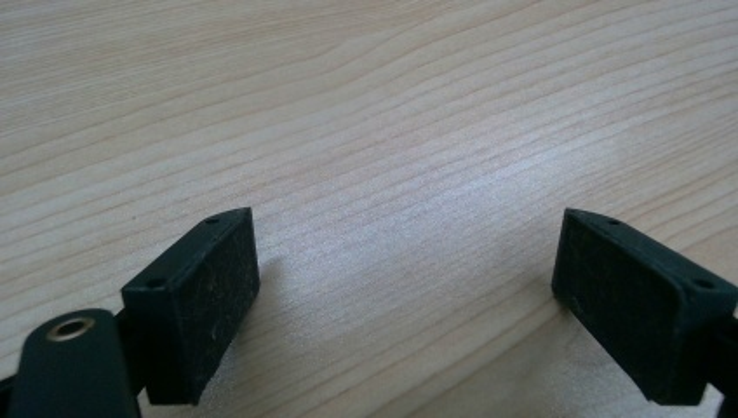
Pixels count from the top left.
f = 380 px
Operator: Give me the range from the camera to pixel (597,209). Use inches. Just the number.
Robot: 4.5
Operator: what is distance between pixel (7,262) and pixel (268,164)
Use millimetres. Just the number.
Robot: 77
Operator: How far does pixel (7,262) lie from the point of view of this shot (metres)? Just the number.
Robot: 0.106
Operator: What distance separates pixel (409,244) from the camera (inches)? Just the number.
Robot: 4.3
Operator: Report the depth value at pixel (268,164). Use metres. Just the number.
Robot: 0.122
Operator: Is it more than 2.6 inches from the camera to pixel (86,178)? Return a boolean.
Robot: true
